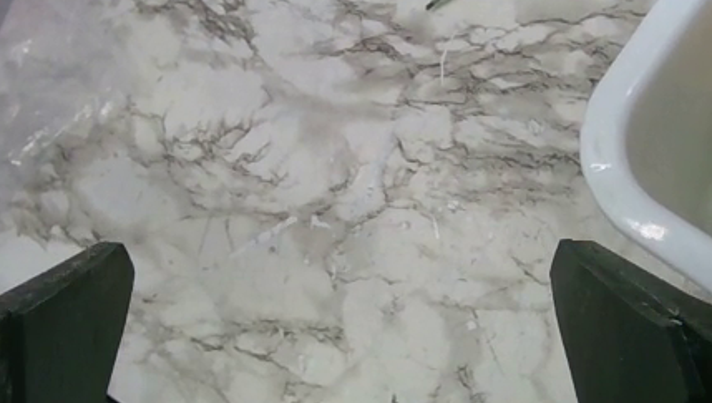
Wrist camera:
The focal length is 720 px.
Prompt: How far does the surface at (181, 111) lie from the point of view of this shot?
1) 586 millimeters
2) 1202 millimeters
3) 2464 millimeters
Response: 1

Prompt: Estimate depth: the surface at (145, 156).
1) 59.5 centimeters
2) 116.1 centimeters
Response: 1

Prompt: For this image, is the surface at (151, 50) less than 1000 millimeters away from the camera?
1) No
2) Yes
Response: 2

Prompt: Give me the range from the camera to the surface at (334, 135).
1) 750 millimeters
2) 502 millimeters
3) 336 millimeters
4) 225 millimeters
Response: 2

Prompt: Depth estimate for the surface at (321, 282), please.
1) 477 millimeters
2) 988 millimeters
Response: 1

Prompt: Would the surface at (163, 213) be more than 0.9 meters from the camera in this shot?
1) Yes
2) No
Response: 2

